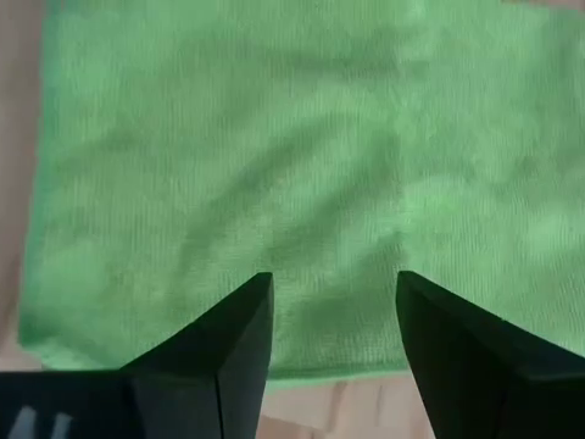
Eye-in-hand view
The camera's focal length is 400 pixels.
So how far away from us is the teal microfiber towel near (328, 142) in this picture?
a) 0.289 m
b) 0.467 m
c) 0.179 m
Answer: c
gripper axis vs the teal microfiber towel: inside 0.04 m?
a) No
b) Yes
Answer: b
